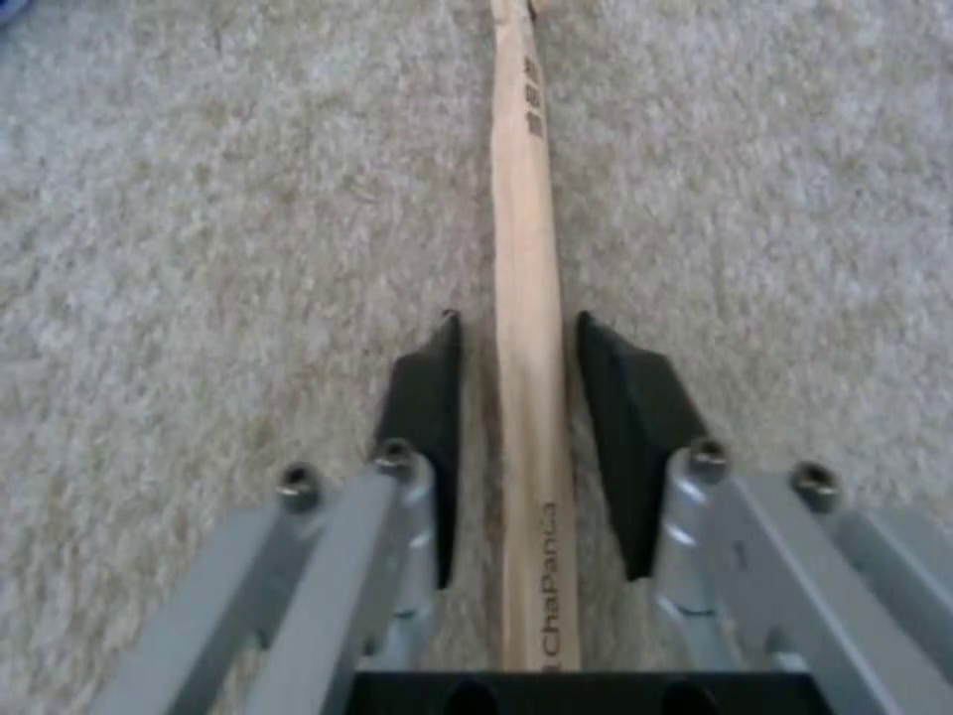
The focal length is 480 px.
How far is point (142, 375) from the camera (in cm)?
13.3
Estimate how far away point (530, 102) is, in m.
0.134
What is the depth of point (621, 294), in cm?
13.1
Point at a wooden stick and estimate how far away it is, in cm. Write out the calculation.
Pixel: (525, 329)
Endpoints: (496, 336), (563, 333)
Apparent size = √((563 - 496)² + (336 - 333)²) = 67 px
Actual size ≈ 1.6 cm
Distance from the camera = focal length · actual size / apparent size = 480 · 1.6 / 67 = 11.5 cm
